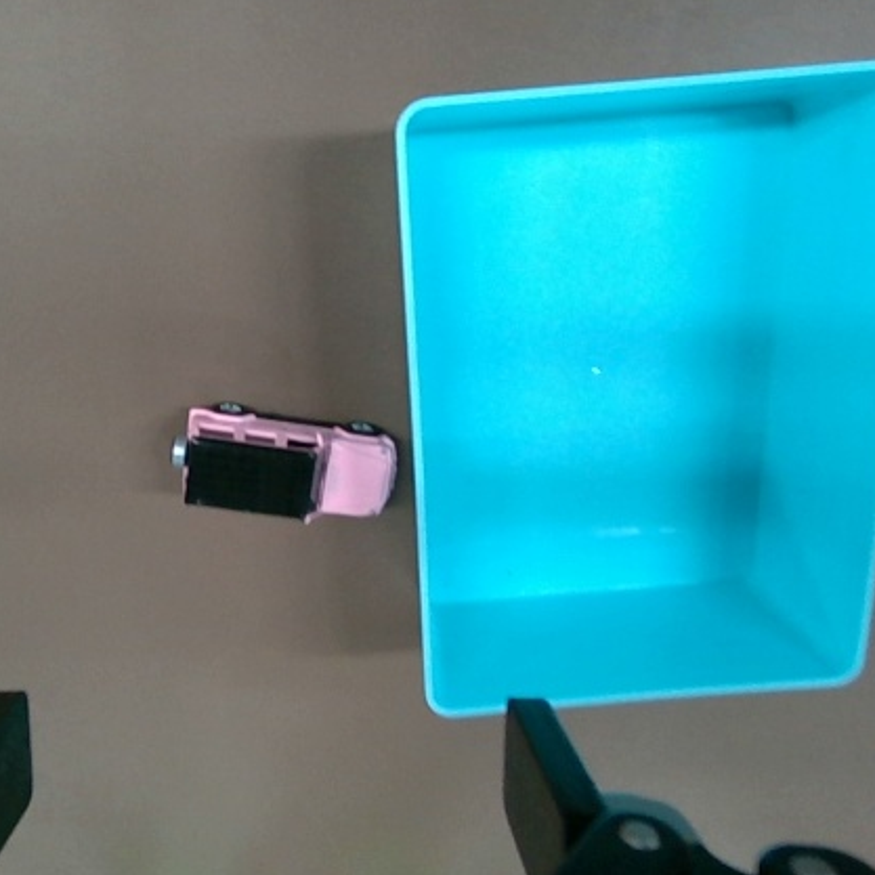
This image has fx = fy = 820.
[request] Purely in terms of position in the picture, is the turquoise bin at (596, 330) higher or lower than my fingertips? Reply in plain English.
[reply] In the picture, the turquoise bin at (596, 330) appears higher than the fingertips.
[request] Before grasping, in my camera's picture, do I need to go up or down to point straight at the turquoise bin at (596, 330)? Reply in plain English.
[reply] I'd say up.
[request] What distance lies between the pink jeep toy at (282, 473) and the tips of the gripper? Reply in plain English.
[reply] I estimate 11.8in.
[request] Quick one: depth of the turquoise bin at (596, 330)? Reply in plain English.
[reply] About 19.0in from the camera.
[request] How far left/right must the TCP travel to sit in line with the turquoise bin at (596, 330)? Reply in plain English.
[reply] Close to 6.8in right.
